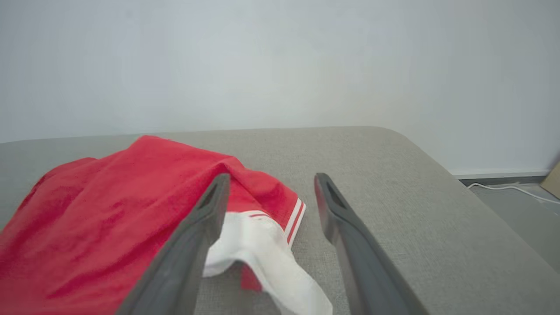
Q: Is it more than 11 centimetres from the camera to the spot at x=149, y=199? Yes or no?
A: Yes.
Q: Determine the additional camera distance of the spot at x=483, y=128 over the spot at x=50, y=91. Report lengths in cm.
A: It's 11.8 centimetres farther away.
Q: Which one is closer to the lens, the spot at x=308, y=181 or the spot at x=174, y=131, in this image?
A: The spot at x=308, y=181, by the look of it.
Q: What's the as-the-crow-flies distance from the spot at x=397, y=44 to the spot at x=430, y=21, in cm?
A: My estimate is 9.1 centimetres.
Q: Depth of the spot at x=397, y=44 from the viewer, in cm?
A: It's about 54.9 centimetres away.
